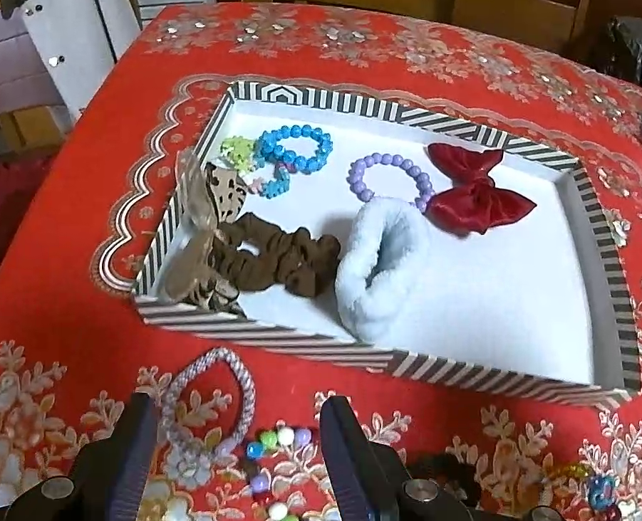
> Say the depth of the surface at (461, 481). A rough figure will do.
21 centimetres.
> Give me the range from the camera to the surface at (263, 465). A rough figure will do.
21 centimetres.
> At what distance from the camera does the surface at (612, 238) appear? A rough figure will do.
30 centimetres.
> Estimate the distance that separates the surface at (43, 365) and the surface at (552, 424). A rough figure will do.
33 centimetres.
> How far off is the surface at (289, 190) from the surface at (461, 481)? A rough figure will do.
23 centimetres.
